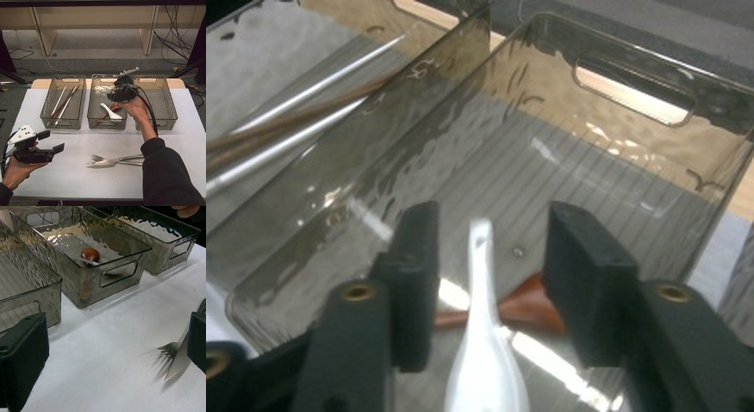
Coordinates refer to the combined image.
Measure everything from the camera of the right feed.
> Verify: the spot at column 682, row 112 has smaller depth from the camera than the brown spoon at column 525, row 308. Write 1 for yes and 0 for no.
0
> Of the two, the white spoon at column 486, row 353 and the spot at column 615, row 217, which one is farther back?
spot at column 615, row 217
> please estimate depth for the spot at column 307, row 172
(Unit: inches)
8.0
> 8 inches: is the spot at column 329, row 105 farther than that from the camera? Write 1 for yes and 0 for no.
1
